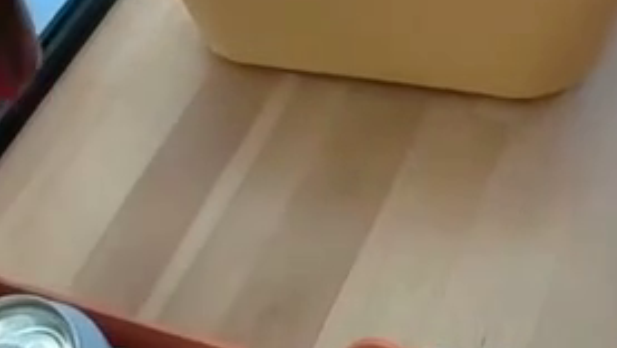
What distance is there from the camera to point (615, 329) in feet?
1.190

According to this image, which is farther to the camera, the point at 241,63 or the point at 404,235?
the point at 241,63

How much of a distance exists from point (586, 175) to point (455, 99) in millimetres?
84

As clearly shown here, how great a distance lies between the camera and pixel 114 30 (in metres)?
0.514

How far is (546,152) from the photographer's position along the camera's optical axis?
42.5cm

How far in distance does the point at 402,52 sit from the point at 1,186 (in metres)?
0.257

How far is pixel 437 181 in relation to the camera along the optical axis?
0.419m

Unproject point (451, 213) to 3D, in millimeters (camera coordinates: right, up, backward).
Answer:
(74, -22, -406)

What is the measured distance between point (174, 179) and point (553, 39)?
8.47 inches

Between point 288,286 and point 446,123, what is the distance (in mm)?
136

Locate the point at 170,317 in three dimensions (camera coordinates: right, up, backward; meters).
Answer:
(-0.075, -0.077, -0.378)

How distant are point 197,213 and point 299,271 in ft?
0.236

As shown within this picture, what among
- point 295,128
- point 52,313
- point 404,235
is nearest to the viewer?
point 52,313

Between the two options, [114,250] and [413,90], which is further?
[413,90]

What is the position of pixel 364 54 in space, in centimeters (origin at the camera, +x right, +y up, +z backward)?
(2.9, 6.7, -43.9)

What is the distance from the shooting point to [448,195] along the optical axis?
413 mm

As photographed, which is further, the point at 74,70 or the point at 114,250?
the point at 74,70

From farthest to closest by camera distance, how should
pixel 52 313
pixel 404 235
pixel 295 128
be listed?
1. pixel 295 128
2. pixel 404 235
3. pixel 52 313

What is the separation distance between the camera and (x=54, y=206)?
42.7 cm

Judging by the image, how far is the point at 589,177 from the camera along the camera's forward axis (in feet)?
1.359

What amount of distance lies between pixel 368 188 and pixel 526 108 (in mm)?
103

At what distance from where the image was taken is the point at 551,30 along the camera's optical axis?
0.390 m

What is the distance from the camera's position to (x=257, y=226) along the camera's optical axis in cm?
40.9
